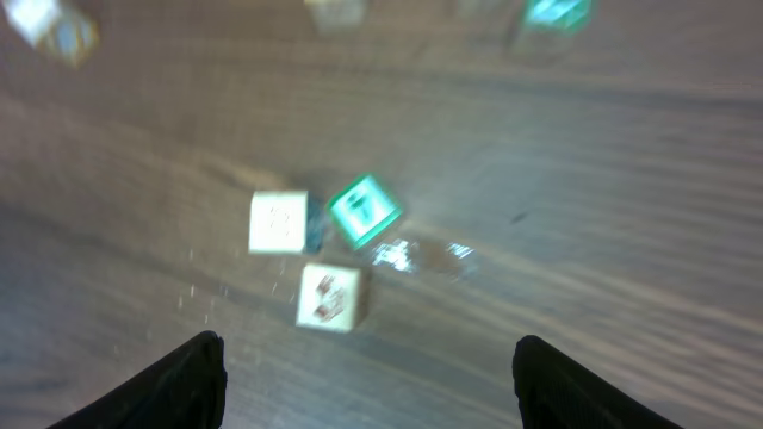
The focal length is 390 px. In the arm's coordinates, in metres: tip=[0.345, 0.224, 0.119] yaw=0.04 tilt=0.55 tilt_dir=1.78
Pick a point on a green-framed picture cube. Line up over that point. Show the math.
Green-framed picture cube: pixel (364, 209)
Where the gripper would land: (402, 298)
Offset right in the picture ~ -0.018 m
Offset up in the picture ~ 0.048 m
Picture right, in the arm's axes = (cos(yaw), sin(yaw)) = (cos(0.04), sin(0.04)) = (0.999, 0.040)
Picture up, in the arm's axes = (-sin(yaw), cos(yaw)) = (-0.040, 0.999)
Move = offset right * picture right + offset up * picture up = -0.018 * (0.999, 0.040) + 0.048 * (-0.040, 0.999) = (-0.020, 0.047) m
Target = tip + move = (0.345, 0.224) + (-0.020, 0.047) = (0.325, 0.271) m
Distance to move = sqrt((-0.020)**2 + 0.047**2) = 0.051 m
Lined up to begin with (within 0.02 m)? 0.051 >= 0.02, so no
